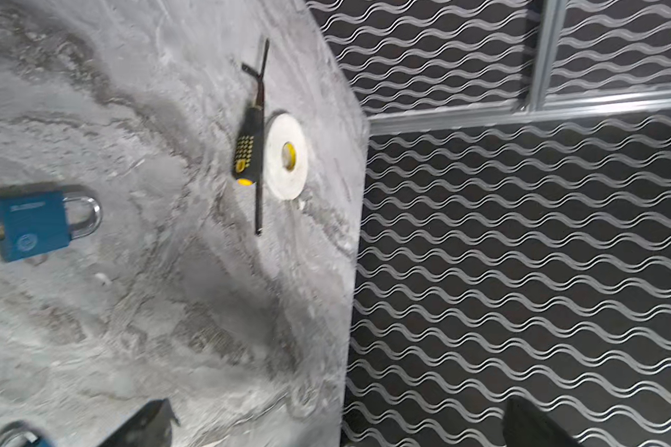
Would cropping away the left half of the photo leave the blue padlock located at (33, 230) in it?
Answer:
no
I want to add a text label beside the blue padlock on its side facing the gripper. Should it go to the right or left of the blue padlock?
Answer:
right
